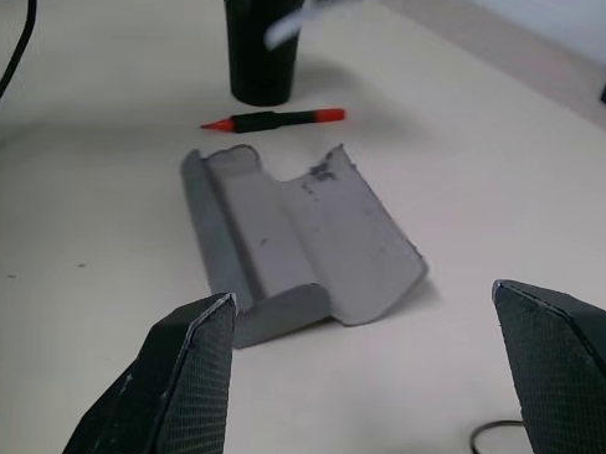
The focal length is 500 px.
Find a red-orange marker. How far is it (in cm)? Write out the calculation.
Pixel: (272, 119)
Edge pixels: (201, 128), (344, 112)
Span in the image = sqrt((344 - 201)^2 + (128 - 112)^2) = 144 px
True span: about 13.6 cm
Distance = focal length * true span / span in the image = 500 * 13.6 / 144 = 47.2 cm
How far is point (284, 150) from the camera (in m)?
0.417
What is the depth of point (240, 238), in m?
0.309
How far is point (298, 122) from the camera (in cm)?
45.3
